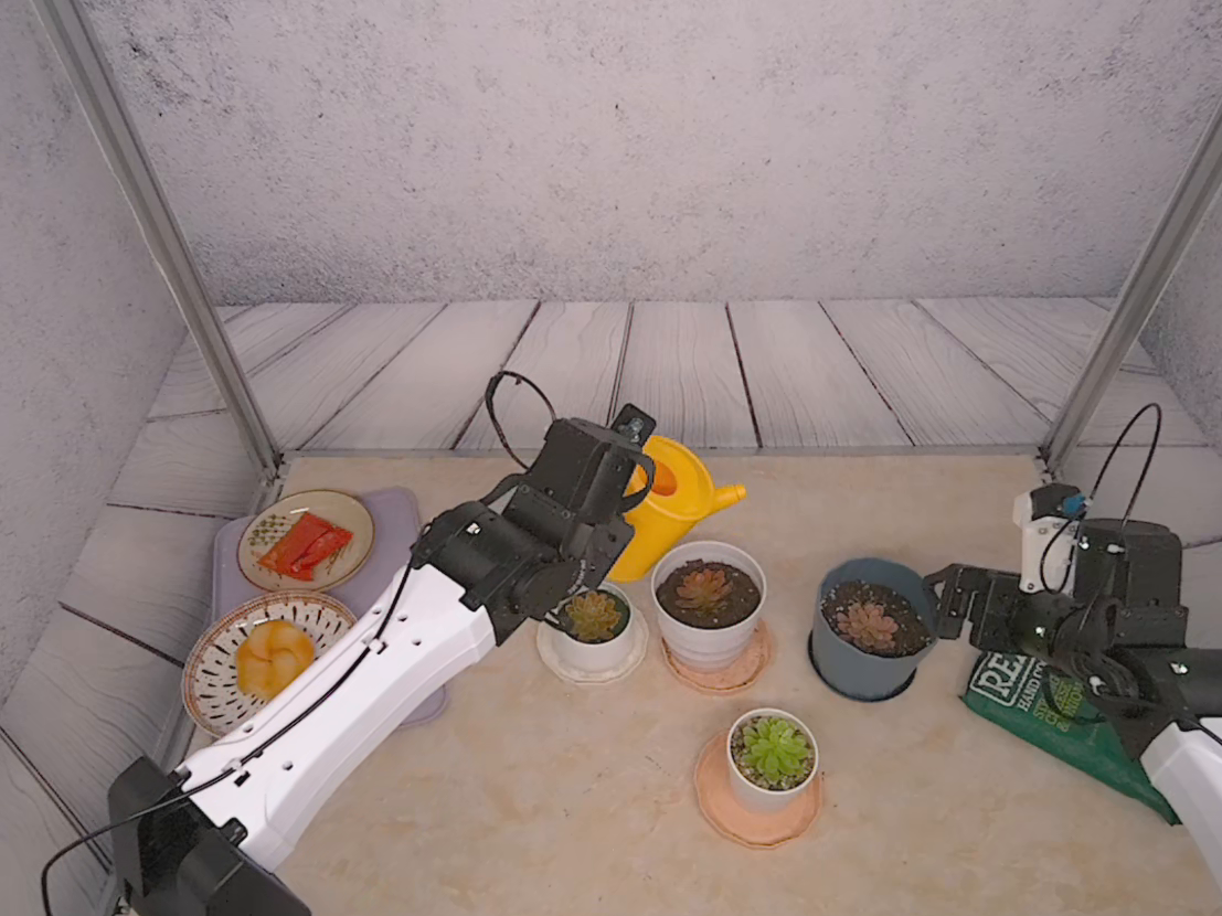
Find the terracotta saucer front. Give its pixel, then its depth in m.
(734, 822), 0.878 m
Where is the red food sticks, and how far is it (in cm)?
(306, 542), 109.8 cm
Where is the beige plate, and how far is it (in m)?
(269, 521), 1.127 m
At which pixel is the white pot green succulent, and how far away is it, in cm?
(772, 753), 81.5 cm
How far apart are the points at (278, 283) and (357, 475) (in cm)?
30.1
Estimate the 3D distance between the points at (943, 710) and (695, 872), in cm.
34.7
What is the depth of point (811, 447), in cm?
126.7
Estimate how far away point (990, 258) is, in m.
1.030
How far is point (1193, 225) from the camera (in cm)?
96.6
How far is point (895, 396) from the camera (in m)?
1.198
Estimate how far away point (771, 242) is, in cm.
101.4
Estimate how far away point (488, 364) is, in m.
1.151
